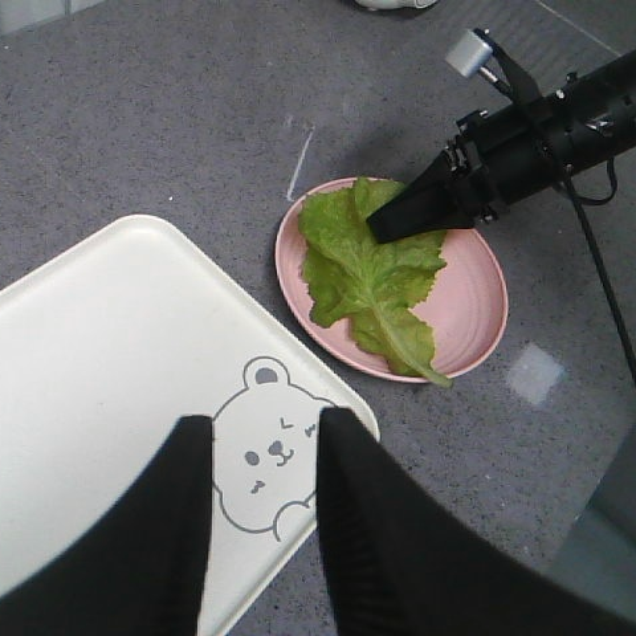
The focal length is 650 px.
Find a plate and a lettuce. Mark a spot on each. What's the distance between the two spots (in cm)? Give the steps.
Plate: at (467, 305), depth ≈ 54.4 cm
Lettuce: at (363, 281), depth ≈ 50.8 cm
Gap in the image plane ≈ 9.3 cm
Depth gap = 54.4 − 50.8 = 3.6 cm
Distance = √(gap in the image plane² + depth gap²) = √(9.3² + 3.6²) = 10.0 cm
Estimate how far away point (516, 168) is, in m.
0.435
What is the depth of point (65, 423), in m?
0.422
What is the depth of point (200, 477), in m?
0.093
